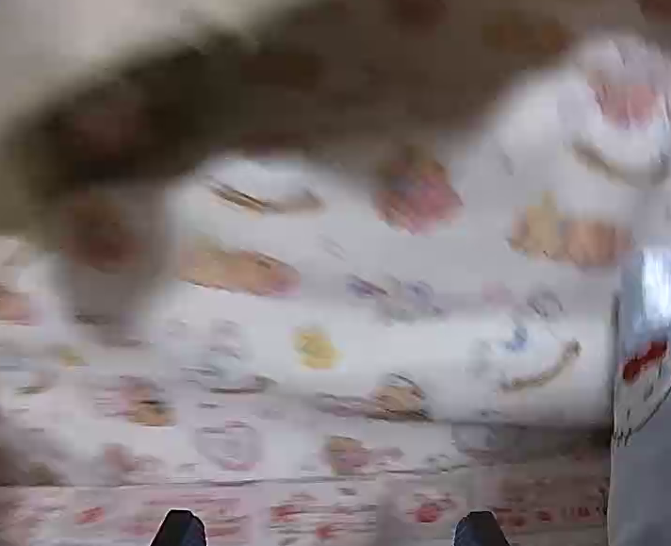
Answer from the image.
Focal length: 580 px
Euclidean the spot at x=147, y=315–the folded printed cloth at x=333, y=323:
8.3 cm
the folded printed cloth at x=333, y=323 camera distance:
23.6 cm
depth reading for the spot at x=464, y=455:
24.7 cm
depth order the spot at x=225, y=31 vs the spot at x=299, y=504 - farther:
the spot at x=299, y=504
